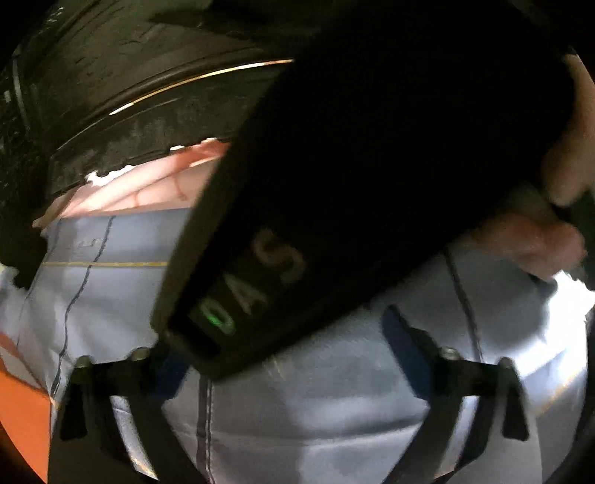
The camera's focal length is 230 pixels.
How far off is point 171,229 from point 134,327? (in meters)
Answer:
About 0.093 m.
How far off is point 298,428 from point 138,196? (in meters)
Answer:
About 0.268 m.
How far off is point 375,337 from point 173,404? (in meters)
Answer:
About 0.123 m.
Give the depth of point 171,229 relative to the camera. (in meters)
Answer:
0.181 m from the camera.
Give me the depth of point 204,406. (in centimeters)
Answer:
Close to 9.4 cm.
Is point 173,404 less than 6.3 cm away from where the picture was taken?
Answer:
No.
